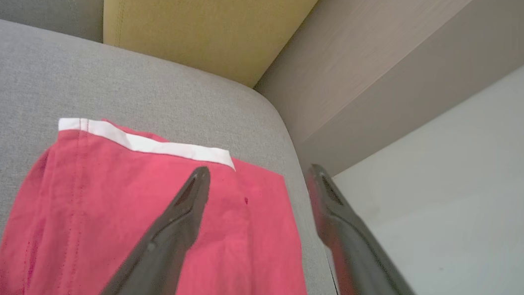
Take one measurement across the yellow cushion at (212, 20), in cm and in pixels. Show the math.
Actual size ~ 32.4 cm
Opposite edges: (104, 20), (302, 20)
Size in pixels = 302 - 104 = 198 px
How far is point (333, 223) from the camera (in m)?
0.078
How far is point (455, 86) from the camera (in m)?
0.375
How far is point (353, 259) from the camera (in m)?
0.067
